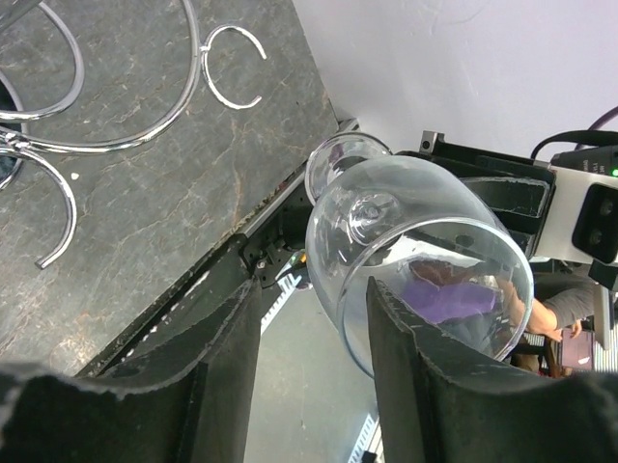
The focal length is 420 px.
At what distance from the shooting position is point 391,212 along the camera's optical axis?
0.515 ft

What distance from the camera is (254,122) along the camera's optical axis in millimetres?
592

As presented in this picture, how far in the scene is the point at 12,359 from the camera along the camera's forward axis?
13.69 inches

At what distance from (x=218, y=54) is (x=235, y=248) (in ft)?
0.829

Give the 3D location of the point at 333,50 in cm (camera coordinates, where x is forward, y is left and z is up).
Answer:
(75.1, -4.5, 32.5)

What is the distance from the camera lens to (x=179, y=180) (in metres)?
0.486

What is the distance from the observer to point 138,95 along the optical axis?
45.1 cm

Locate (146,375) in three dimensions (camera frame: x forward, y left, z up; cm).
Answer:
(6.7, 2.6, -2.3)

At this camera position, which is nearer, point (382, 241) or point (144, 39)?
point (382, 241)

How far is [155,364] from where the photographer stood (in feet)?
0.247

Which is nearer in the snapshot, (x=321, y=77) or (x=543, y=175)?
(x=543, y=175)

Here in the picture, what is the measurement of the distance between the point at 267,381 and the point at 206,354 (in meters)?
0.538

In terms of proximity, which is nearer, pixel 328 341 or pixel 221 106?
pixel 221 106

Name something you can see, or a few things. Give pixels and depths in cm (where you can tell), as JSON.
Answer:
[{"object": "bowl", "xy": [420, 241], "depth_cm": 15.7}, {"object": "chrome rack", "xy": [19, 125]}]

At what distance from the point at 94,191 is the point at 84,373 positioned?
0.566 ft

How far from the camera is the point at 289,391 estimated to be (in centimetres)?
61.7

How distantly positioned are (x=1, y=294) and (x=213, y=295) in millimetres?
221

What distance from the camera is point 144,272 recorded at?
0.446m
